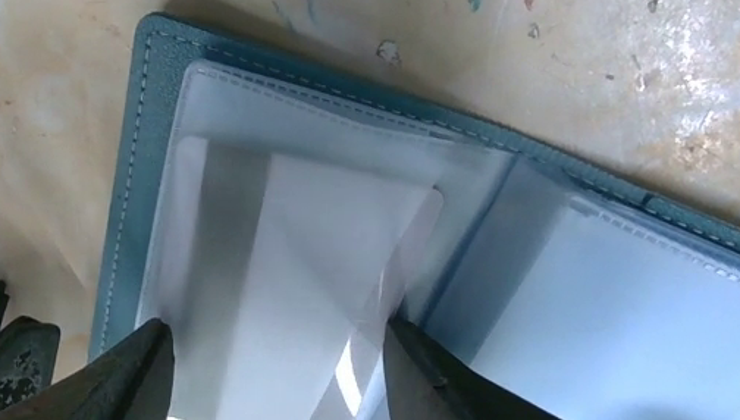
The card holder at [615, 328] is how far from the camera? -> 0.135m
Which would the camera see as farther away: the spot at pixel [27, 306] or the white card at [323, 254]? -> the spot at pixel [27, 306]
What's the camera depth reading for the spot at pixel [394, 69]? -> 0.124m
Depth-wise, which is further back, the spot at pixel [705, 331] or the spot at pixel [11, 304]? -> the spot at pixel [11, 304]
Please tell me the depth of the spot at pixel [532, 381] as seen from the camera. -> 0.142m
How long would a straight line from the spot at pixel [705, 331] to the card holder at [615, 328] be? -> 0.017m
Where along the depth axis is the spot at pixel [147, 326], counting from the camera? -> 0.130m
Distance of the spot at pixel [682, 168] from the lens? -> 0.128m
